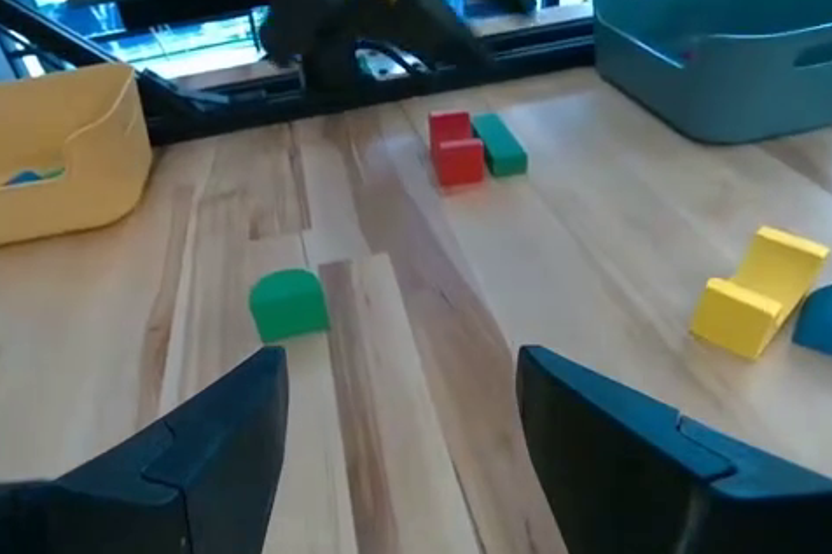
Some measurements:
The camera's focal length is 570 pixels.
(1) A laser rangefinder at the camera fires one pulse that strikes both the red block at [458, 156] and the yellow block at [747, 304]. Does the reflection off the red block at [458, 156] come back earlier?
(1) no (2) yes
Solution: 1
(2) Which vertical edge of the picture, right or left, is furthest from the yellow block at [747, 304]?
(1) left (2) right
Solution: 1
(3) If this photo were rotated 180 degrees, which side of the yellow block at [747, 304] would the small green block at [287, 296] be on: right or left?
(1) left (2) right
Solution: 2
(4) Sweeping the red block at [458, 156] away from the small green block at [287, 296] means moving it which way in the image, right or left?
(1) left (2) right
Solution: 2
(5) Suppose someone stood far beyond both objects, looking straight back toward the camera. Which would be nearer to them, the yellow block at [747, 304] or the red block at [458, 156]?
(1) the yellow block (2) the red block
Solution: 2
(6) If you convert top-origin pixel y to y-up coordinates using y' = height - y, which has the smaller y', the small green block at [287, 296] or the red block at [458, 156]?
(1) the small green block (2) the red block
Solution: 1
